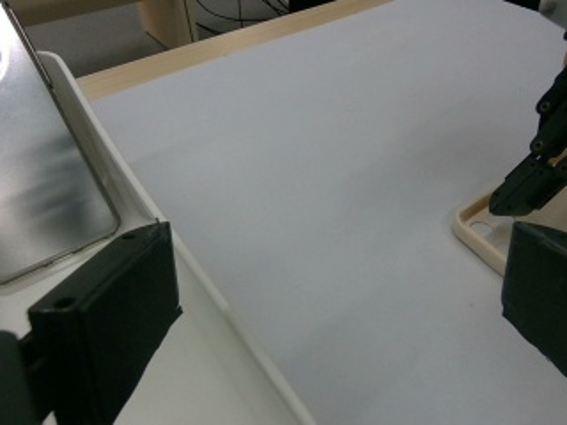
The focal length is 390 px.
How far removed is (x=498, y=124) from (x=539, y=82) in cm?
10.2

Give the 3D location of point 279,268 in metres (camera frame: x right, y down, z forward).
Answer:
(-0.002, 0.034, 0.235)

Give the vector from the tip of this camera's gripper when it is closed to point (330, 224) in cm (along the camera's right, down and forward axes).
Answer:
(1.5, 0.0, 14.6)

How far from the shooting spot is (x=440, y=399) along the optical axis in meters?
0.179

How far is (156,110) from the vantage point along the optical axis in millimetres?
360

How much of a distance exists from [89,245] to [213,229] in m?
0.077

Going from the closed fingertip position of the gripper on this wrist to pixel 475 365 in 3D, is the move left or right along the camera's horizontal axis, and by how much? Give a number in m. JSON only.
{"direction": "right", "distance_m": 0.081}

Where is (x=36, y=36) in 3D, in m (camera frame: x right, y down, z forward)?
(-1.305, -0.936, 2.124)

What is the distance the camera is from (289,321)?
0.210 meters

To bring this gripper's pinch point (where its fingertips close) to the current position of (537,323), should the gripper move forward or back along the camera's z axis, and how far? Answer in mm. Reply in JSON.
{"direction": "back", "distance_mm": 33}

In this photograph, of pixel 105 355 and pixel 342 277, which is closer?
pixel 105 355

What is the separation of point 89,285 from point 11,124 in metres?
0.211

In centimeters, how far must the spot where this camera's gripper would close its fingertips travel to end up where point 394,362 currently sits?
11.3

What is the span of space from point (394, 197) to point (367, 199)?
0.020m

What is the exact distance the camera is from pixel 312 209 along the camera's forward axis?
10.55 inches

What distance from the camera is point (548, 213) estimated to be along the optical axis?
0.256 m

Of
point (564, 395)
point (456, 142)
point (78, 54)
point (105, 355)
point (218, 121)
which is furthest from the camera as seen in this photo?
point (78, 54)

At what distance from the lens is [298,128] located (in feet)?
1.098

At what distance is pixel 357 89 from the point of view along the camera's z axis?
0.377 m

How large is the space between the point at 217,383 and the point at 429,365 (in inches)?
4.23

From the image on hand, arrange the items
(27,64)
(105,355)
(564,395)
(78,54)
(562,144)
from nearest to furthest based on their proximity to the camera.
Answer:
1. (105,355)
2. (564,395)
3. (562,144)
4. (27,64)
5. (78,54)

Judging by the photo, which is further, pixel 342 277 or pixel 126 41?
pixel 126 41

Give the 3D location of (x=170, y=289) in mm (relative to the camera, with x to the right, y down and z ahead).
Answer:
(-26, 18, 92)

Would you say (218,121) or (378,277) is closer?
(378,277)

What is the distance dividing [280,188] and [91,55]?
2.051 meters

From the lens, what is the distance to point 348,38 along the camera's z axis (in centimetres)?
46.0

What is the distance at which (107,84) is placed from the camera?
44.2cm
